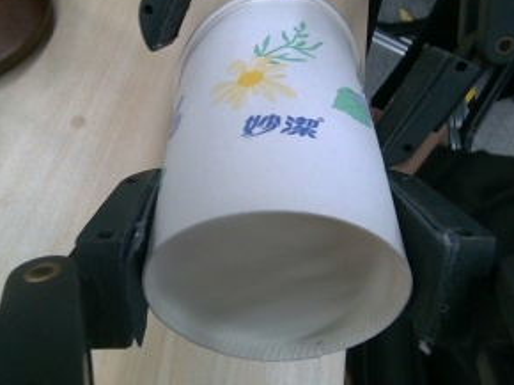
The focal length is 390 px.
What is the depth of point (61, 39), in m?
0.187
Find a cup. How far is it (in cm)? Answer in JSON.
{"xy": [277, 180], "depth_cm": 6.2}
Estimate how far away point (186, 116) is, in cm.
8.5
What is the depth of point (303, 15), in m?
0.097
